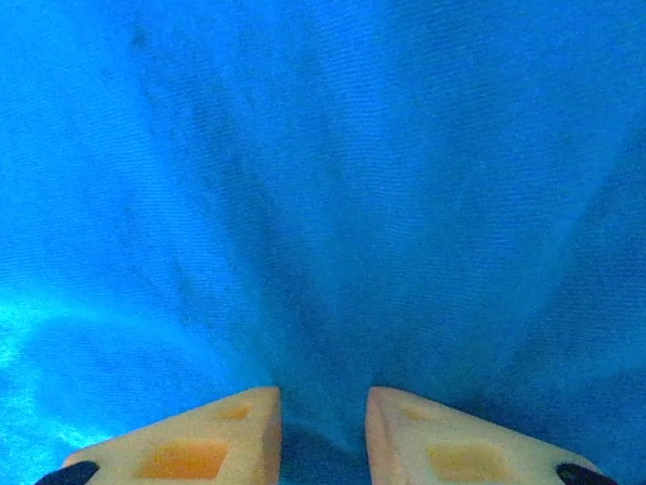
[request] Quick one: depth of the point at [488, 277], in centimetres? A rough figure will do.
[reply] Roughly 8 cm.
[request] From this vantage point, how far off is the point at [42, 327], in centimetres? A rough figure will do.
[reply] I'd say 10 cm.
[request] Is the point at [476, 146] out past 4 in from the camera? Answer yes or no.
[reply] No.
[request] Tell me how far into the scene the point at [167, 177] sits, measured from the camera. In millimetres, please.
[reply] The camera is 81 mm from the point at [167, 177].
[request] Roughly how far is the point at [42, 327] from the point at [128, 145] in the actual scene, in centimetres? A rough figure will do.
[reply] I get 5 cm.
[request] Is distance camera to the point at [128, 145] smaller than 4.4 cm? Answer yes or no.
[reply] No.
